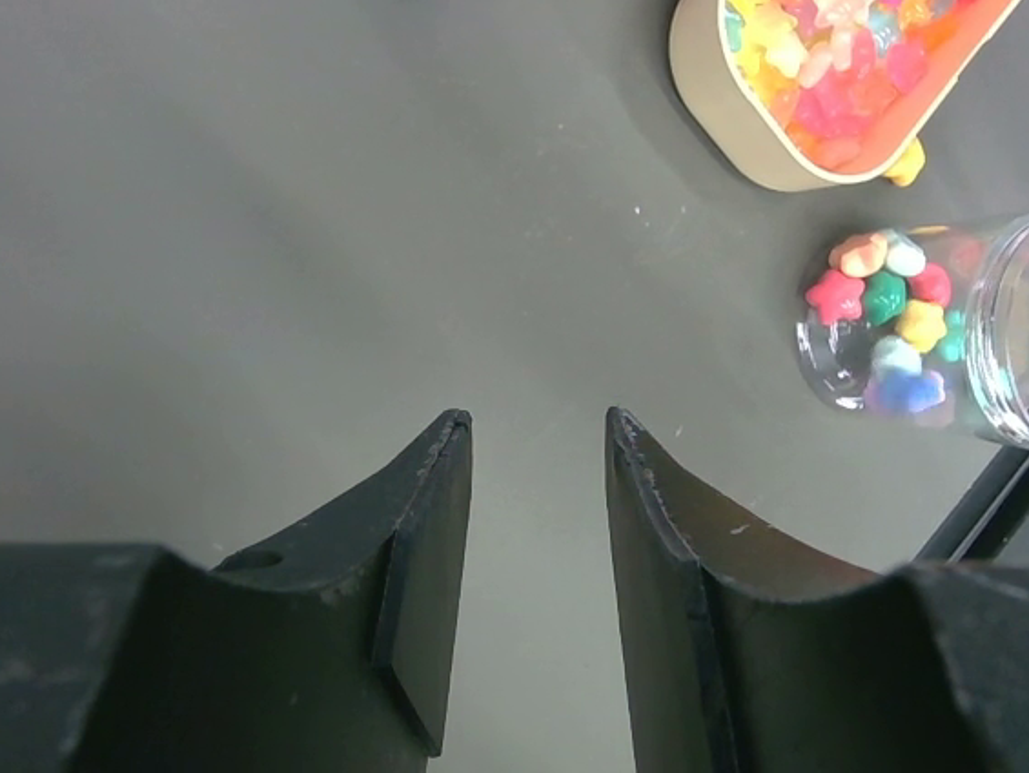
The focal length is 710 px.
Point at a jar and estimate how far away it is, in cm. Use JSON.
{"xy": [962, 327], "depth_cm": 24.4}
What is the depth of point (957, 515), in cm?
36.1
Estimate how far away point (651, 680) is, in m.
0.083
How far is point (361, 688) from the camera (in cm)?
6.1
